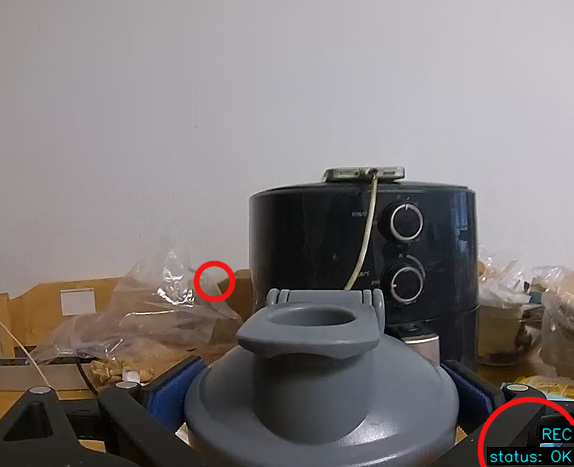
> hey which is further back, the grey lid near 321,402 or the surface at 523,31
The surface at 523,31.
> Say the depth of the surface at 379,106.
~806 mm.
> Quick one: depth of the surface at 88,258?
~732 mm.
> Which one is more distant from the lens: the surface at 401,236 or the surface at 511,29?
The surface at 511,29.
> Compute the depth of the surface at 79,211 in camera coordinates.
~727 mm.
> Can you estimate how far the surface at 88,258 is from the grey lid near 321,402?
~770 mm.
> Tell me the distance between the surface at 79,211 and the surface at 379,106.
~658 mm.
